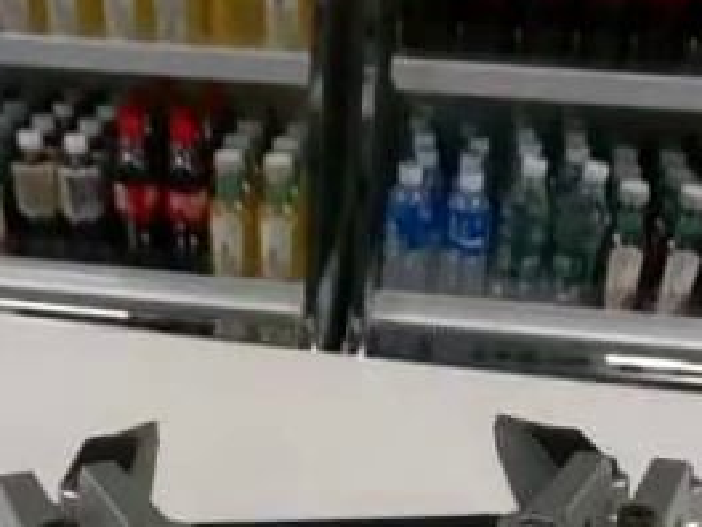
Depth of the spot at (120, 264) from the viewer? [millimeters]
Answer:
1310 millimeters
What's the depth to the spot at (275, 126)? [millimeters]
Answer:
1369 millimeters
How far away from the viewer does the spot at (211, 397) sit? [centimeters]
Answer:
36.0 centimeters
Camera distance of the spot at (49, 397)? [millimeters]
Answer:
353 millimeters
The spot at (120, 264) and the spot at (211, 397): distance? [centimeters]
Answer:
99.3 centimeters
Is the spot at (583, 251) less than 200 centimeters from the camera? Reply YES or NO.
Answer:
YES
